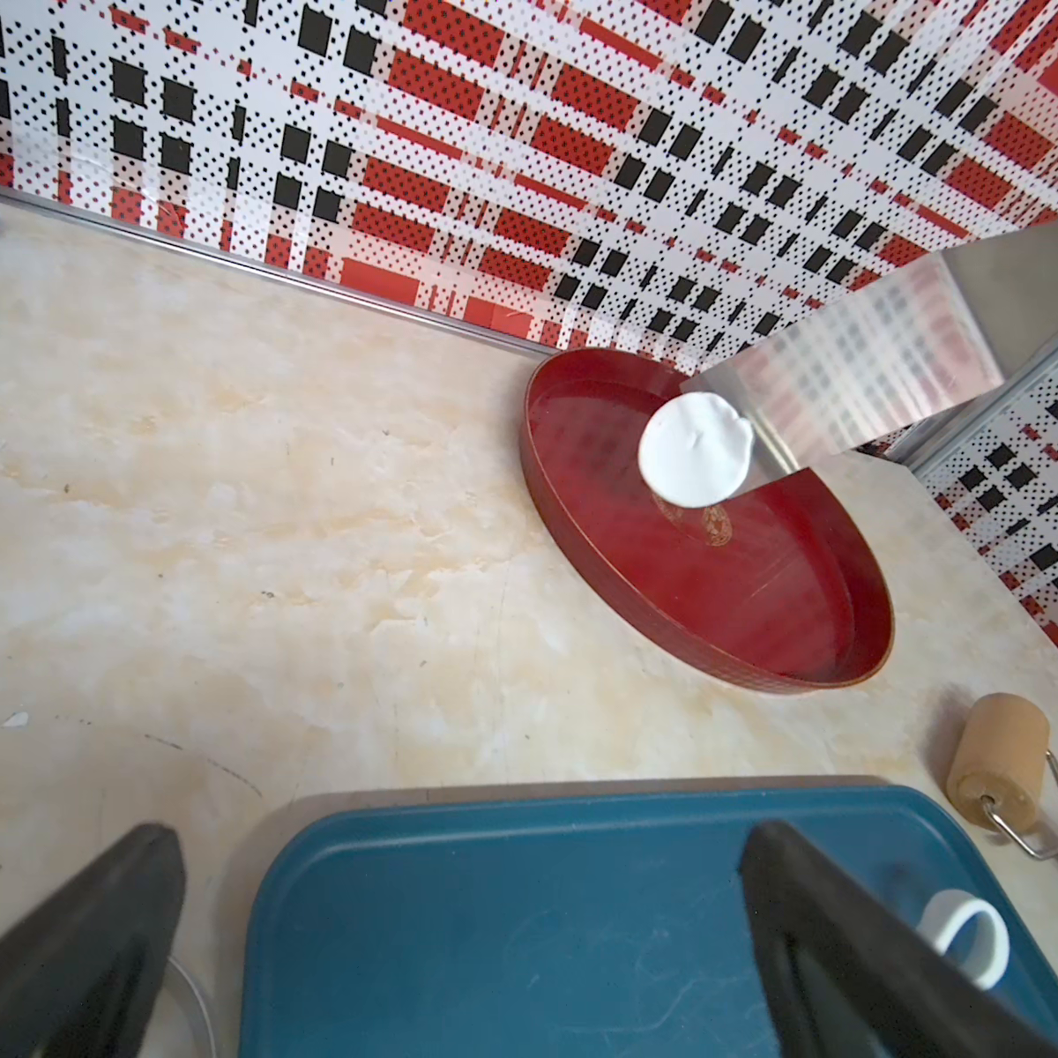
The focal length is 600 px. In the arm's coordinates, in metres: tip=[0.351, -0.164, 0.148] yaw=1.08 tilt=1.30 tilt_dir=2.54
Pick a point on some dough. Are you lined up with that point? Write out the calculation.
Dough: pixel (695, 443)
Where the gripper would land if lowered vertically: (295, 1012)
Gap right in the image ≈ 0.175 m
Gap up in the image ≈ 0.254 m
Image right, in the arm's axes = (cos(yaw), sin(yaw)) = (cos(1.08), sin(1.08)) = (0.471, 0.882)
Image up, in the arm's axes = (-sin(yaw), cos(yaw)) = (-0.882, 0.471)
Move = gap right × image right + gap up × image up = 0.175 × (0.471, 0.882) + 0.254 × (-0.882, 0.471) = (-0.142, 0.274) m
Goal = tip + move = (0.351, -0.164) + (-0.142, 0.274) = (0.209, 0.110) m
Length of the move = √((-0.142)² + 0.274²) = 0.309 m
Lined up (within 0.02 m)? 0.309 ≥ 0.02, so no
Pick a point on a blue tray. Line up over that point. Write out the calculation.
Blue tray: pixel (512, 927)
Where the gripper would land if lowered vertically: (295, 1012)
Gap right in the image ≈ 0.074 m
Gap up in the image ≈ 0.027 m
Image right, in the arm's axes = (cos(yaw), sin(yaw)) = (cos(1.08), sin(1.08)) = (0.471, 0.882)
Image up, in the arm's axes = (-sin(yaw), cos(yaw)) = (-0.882, 0.471)
Move = gap right × image right + gap up × image up = 0.074 × (0.471, 0.882) + 0.027 × (-0.882, 0.471) = (0.011, 0.078) m
Goal = tip + move = (0.351, -0.164) + (0.011, 0.078) = (0.362, -0.086) m
Length of the move = √(0.011² + 0.078²) = 0.079 m
Lined up already (within 0.02 m)? 0.079 ≥ 0.02, so no
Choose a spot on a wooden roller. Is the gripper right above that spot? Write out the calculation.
Wooden roller: pixel (994, 765)
Where the gripper would land if lowered vertically: (295, 1012)
Gap right in the image ≈ 0.375 m
Gap up in the image ≈ 0.124 m
Image right, in the arm's axes = (cos(yaw), sin(yaw)) = (cos(1.08), sin(1.08)) = (0.471, 0.882)
Image up, in the arm's axes = (-sin(yaw), cos(yaw)) = (-0.882, 0.471)
Move = gap right × image right + gap up × image up = 0.375 × (0.471, 0.882) + 0.124 × (-0.882, 0.471) = (0.067, 0.389) m
Goal = tip + move = (0.351, -0.164) + (0.067, 0.389) = (0.418, 0.225) m
Length of the move = √(0.067² + 0.389²) = 0.395 m
Lined up (within 0.02 m)? 0.395 ≥ 0.02, so no
